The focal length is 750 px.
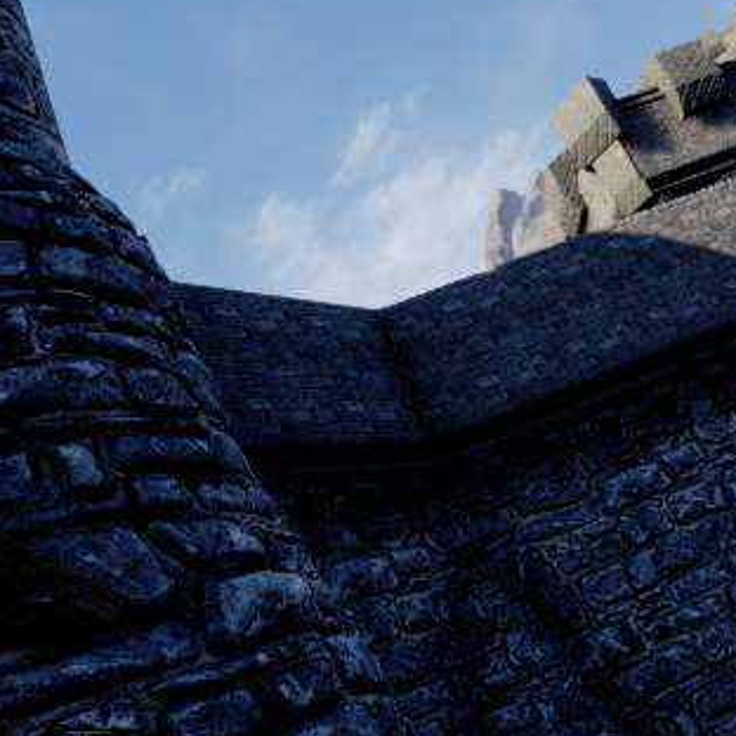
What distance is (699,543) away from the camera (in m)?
10.8

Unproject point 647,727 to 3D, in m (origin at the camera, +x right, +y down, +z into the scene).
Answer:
(3.99, 5.16, 9.83)

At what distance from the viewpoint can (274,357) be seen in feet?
35.9

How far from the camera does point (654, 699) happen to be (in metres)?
9.98

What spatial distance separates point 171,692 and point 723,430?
10.1 meters

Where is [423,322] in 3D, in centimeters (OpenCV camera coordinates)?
(99, -73, 1275)

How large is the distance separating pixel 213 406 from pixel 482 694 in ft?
19.1

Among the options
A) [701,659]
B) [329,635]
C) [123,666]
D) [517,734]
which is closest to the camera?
[123,666]

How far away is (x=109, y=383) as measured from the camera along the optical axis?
5674mm

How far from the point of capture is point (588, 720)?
30.1 feet

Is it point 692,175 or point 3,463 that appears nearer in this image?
point 3,463

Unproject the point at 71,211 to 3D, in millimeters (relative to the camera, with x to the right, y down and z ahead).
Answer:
(-2324, -1229, 6916)

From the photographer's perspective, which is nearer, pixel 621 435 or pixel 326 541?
pixel 326 541

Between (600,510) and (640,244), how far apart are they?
473 centimetres

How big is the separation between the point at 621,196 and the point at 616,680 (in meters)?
12.5

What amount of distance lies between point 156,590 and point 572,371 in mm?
8716

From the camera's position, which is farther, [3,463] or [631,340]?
[631,340]

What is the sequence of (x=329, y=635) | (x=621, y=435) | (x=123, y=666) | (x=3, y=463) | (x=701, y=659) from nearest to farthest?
(x=123, y=666) < (x=3, y=463) < (x=329, y=635) < (x=701, y=659) < (x=621, y=435)

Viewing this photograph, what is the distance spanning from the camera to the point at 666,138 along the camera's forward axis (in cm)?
1876

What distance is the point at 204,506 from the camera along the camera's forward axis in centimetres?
536

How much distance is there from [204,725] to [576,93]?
61.7ft

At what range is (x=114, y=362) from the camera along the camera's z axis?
5961 mm

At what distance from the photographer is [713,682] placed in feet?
32.5
